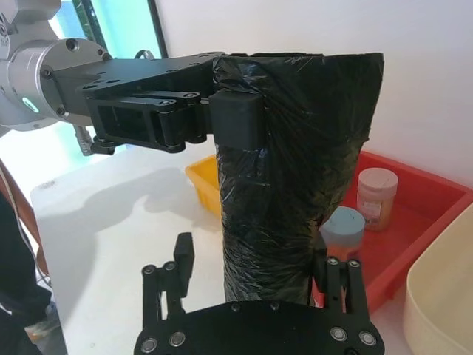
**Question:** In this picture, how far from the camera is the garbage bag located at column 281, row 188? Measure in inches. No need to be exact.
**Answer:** Roughly 4 in

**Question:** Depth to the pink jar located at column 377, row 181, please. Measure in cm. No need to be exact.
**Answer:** Roughly 39 cm

